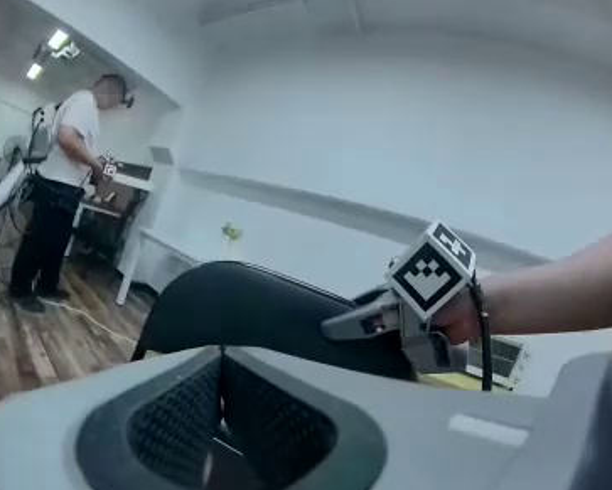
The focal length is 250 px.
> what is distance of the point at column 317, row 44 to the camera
2.21 m
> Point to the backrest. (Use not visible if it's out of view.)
column 240, row 298
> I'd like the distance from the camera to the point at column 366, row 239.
1.98 m
